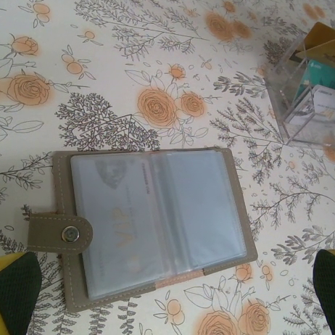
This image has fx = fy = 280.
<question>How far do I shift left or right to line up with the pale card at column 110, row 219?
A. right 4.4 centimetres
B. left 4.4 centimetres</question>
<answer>B. left 4.4 centimetres</answer>
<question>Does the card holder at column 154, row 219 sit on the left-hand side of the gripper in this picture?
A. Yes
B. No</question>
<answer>A. Yes</answer>
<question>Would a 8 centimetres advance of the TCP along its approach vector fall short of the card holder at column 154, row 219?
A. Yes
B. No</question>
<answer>A. Yes</answer>
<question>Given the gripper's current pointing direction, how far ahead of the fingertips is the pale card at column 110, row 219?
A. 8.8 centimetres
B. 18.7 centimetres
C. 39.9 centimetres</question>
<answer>A. 8.8 centimetres</answer>
